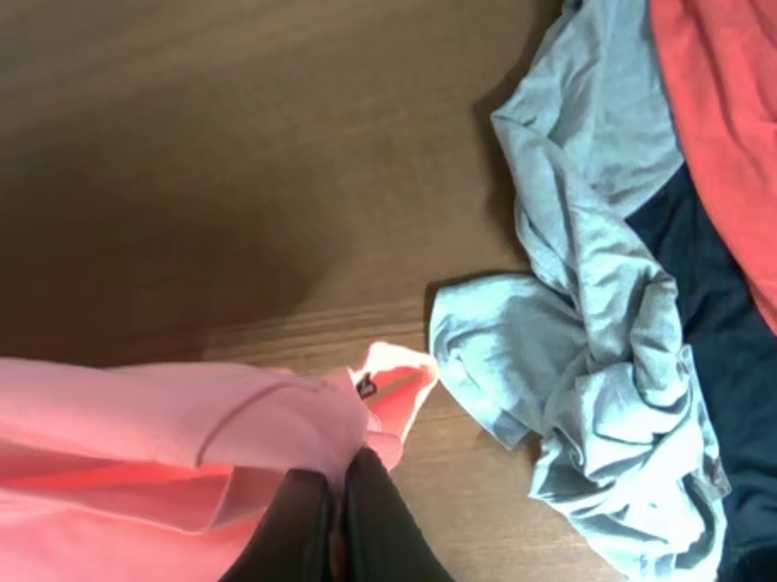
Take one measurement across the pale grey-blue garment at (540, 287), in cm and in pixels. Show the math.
Real span ≈ 15.9 cm
Edges: (437, 302), (661, 271)
Span in the image = sqrt((661 - 437)^2 + (302 - 271)^2) = 226 px
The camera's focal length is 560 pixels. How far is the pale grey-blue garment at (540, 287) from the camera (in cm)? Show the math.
Distance from the camera = focal length * real span / span in the image = 560 * 15.9 / 226 = 39.4 cm
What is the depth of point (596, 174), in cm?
42.0
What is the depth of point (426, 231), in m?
0.46
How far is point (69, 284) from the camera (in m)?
0.53
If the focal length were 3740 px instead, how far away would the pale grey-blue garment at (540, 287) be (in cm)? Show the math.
Distance from the camera = focal length * real span / span in the image = 3740 * 15.9 / 226 = 263.1 cm
